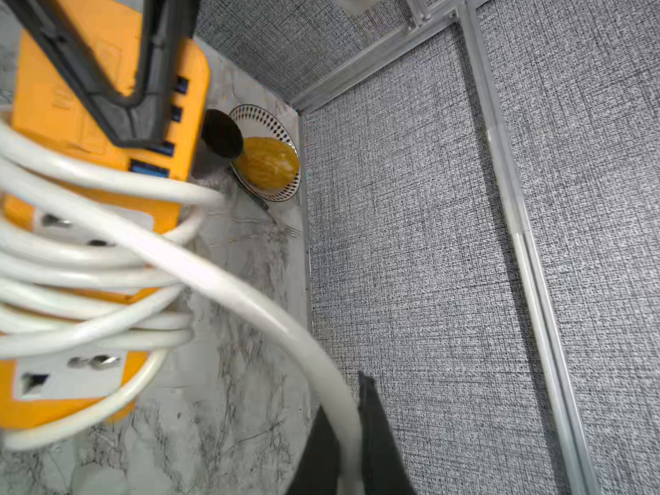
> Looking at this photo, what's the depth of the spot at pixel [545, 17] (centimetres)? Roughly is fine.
The spot at pixel [545, 17] has a depth from the camera of 50cm.
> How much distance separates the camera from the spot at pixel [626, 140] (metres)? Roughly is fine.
The z-distance from the camera to the spot at pixel [626, 140] is 0.40m.
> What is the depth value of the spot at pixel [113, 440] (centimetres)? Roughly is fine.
From the viewpoint of this photo, the spot at pixel [113, 440] is 39cm away.
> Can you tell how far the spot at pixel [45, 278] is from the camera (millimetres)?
In camera coordinates, the spot at pixel [45, 278] has a depth of 112mm.
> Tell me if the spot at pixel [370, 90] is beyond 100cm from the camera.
no
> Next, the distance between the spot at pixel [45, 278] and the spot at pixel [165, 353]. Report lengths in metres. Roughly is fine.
The estimated distance from the spot at pixel [165, 353] to the spot at pixel [45, 278] is 0.06m.
